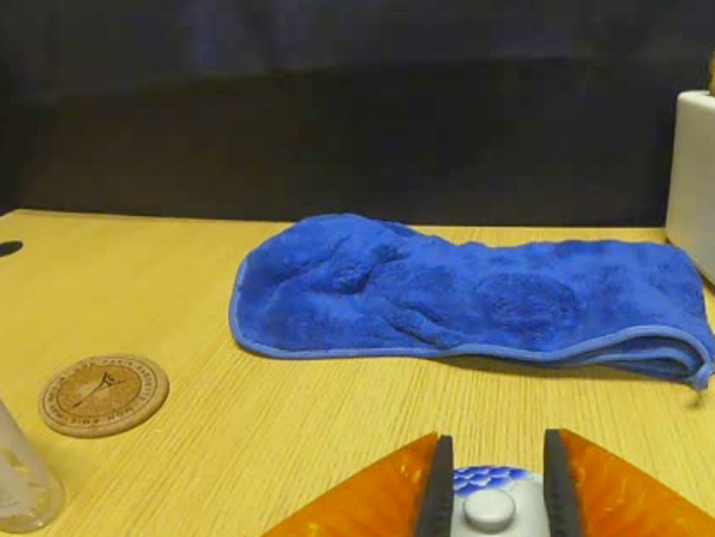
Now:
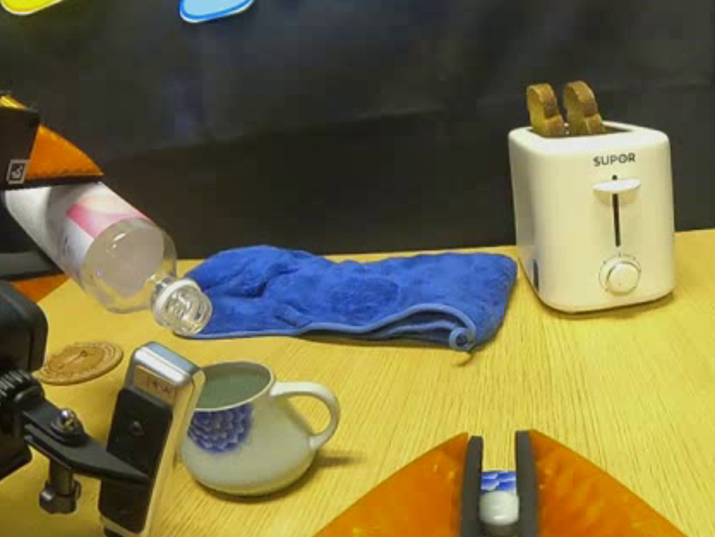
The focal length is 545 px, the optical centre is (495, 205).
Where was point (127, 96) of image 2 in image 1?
[166, 10]
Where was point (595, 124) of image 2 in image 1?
out of view
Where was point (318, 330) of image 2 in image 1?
[475, 354]
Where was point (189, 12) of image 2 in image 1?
out of view
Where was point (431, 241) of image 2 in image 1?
[552, 216]
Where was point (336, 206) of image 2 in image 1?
[441, 167]
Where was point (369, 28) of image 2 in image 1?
out of view
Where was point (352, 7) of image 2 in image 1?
out of view
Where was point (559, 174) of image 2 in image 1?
out of view
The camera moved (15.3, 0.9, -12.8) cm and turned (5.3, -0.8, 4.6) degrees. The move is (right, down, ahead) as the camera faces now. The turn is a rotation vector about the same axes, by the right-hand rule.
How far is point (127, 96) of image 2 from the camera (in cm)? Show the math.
Same point in image 1: (166, 10)
Lens distortion: too large to triangulate
Depth ≈ 62.6 cm
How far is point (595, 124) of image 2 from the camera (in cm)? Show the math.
Same point in image 1: out of view, so can't triangulate
Depth ≈ 50.2 cm
